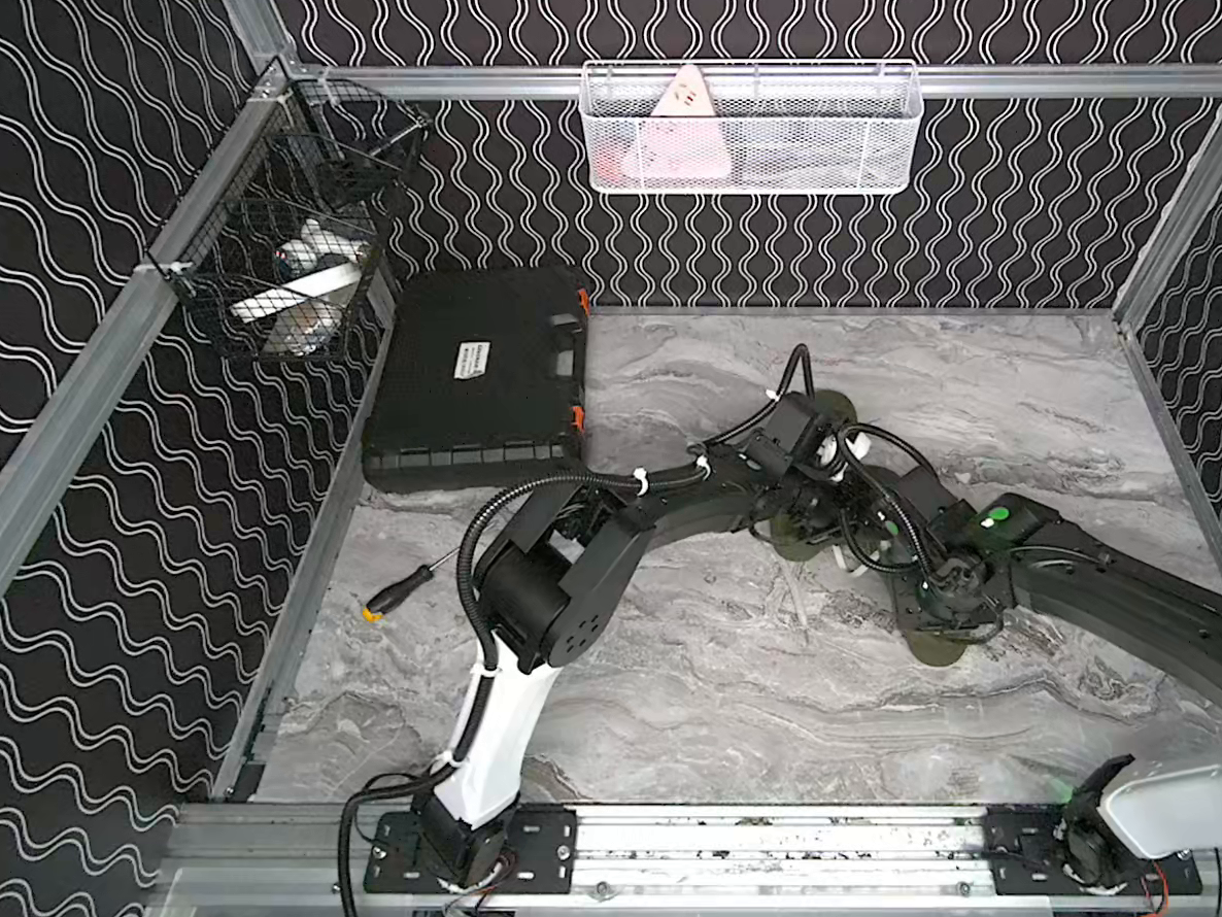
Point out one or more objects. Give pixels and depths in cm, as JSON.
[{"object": "white wire basket", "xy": [634, 147], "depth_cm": 89.4}, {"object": "screwdriver black yellow handle", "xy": [374, 612], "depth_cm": 90.5}, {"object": "pink triangle card", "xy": [677, 141], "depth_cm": 88.4}, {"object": "black tool case", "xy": [484, 377], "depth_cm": 105.9}]
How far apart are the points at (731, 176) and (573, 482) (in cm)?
49.4
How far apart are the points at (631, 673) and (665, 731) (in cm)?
7.5
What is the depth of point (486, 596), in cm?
56.5
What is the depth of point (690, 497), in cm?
64.2
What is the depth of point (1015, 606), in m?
0.59
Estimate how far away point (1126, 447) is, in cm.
107.4
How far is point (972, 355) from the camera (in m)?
1.18
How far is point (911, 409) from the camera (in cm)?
112.2
